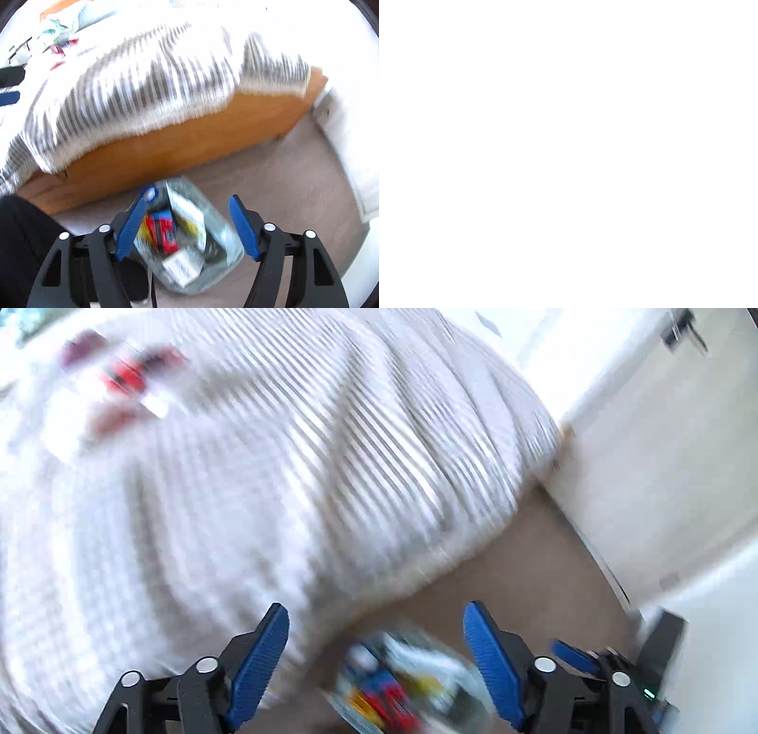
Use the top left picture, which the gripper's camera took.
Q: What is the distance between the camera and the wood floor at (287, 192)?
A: around 55.7 centimetres
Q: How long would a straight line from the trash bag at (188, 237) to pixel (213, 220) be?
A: around 11.5 centimetres
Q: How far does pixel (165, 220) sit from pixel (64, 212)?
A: around 53.2 centimetres
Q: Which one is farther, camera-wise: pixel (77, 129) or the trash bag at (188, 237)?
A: the trash bag at (188, 237)
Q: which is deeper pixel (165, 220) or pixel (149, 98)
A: pixel (165, 220)
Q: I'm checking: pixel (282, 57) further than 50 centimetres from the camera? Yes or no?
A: no
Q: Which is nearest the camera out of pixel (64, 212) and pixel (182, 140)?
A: pixel (182, 140)
